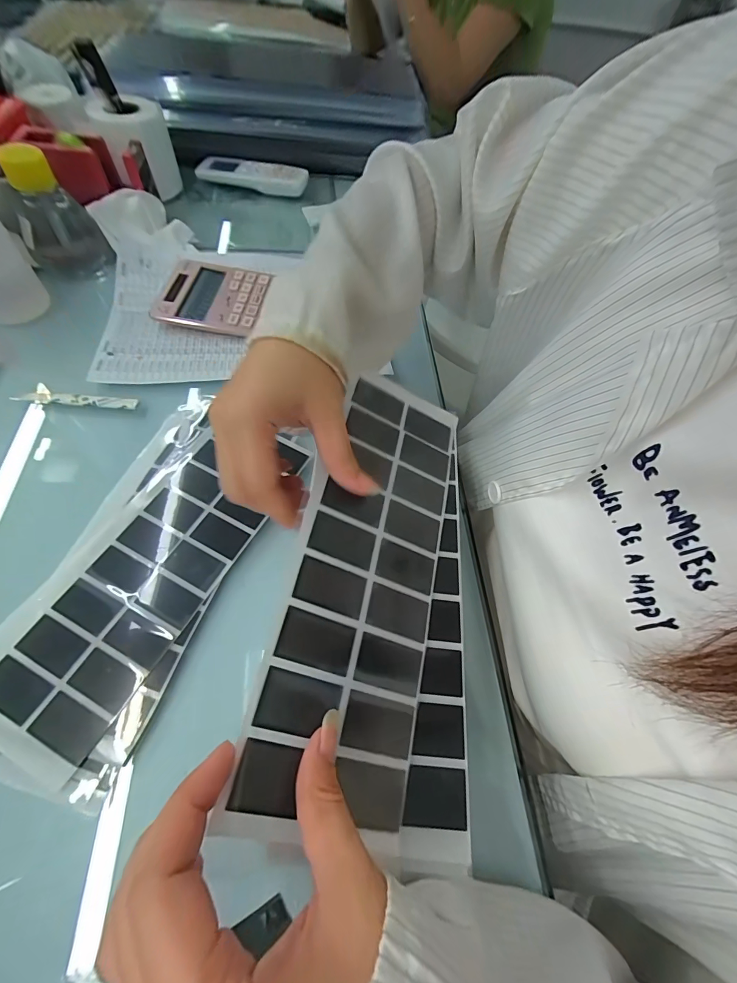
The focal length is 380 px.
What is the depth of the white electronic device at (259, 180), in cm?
58.2
